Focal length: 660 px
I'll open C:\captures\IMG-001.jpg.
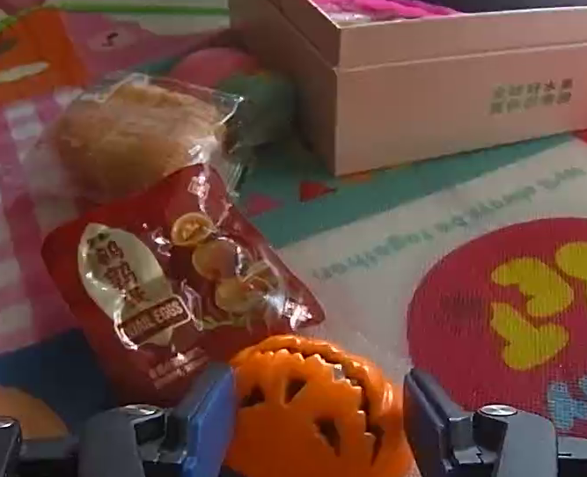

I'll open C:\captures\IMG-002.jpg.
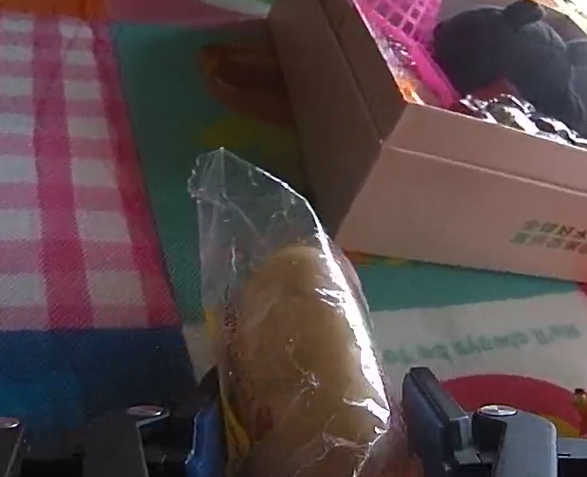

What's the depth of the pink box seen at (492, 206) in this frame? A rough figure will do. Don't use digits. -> Twenty-four centimetres
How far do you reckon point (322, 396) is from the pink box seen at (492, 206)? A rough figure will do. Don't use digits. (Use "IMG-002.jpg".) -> Fifteen centimetres
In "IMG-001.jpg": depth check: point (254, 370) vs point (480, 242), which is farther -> Point (480, 242)
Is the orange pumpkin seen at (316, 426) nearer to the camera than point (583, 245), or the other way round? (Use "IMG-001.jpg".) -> The orange pumpkin seen at (316, 426)
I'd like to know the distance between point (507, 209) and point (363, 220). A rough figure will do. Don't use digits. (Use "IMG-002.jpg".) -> Six centimetres
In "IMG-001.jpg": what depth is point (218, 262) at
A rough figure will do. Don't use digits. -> Twenty-one centimetres
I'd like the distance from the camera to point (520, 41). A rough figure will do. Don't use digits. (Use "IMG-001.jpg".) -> Twenty-seven centimetres
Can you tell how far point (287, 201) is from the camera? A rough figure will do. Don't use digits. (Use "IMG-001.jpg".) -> Twenty-seven centimetres
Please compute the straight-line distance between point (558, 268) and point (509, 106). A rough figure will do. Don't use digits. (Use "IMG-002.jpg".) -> Eight centimetres
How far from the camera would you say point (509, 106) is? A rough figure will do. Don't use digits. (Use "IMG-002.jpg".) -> Thirty centimetres
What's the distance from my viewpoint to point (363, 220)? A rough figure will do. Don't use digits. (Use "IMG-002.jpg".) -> Twenty-four centimetres
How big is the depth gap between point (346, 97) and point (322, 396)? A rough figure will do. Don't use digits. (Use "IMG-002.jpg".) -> Thirteen centimetres
